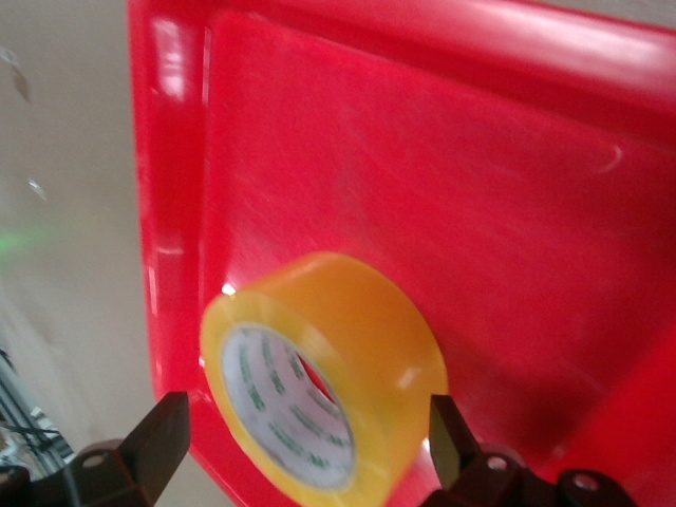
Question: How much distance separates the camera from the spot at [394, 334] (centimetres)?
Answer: about 16.1 cm

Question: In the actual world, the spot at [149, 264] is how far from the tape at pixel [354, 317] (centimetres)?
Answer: about 15.6 cm

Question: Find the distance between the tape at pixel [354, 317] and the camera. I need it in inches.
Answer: about 6.2 in

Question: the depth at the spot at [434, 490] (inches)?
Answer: about 3.5 in

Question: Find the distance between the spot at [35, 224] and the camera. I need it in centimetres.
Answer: about 48.0 cm

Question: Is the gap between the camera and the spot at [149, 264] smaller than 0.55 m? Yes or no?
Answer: yes

